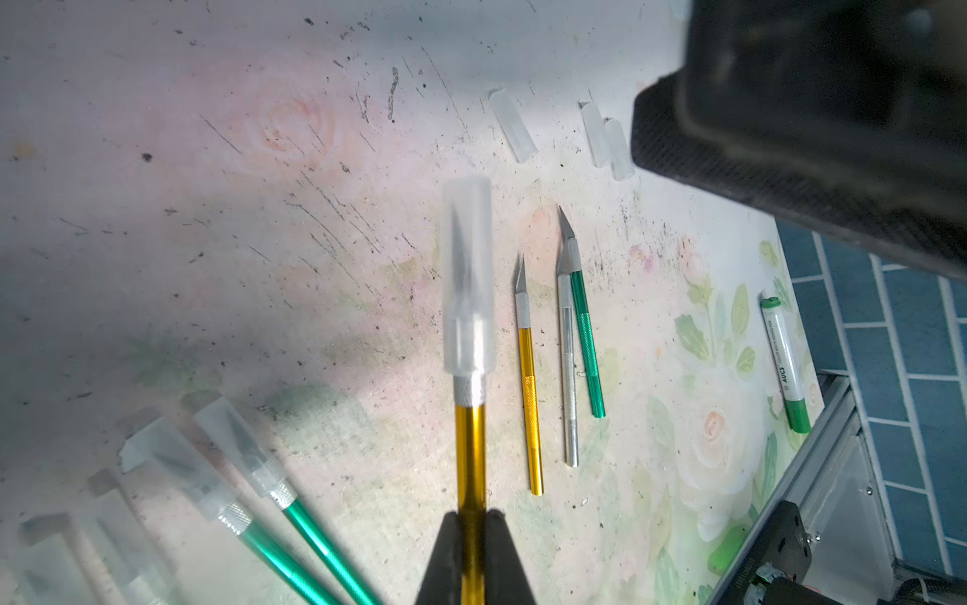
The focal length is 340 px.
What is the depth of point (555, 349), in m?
0.22
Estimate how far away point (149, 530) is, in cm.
12.3
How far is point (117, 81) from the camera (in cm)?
12.5
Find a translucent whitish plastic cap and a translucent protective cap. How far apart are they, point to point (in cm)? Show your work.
Translucent whitish plastic cap: at (159, 444), depth ≈ 12.3 cm
Translucent protective cap: at (219, 419), depth ≈ 12.9 cm
Difference in the image plane ≈ 1.9 cm
Depth difference = 12.9 − 12.3 = 0.6 cm
Total distance = √(difference in the image plane² + depth difference²) = √(1.9² + 0.6²) = 2.0 cm
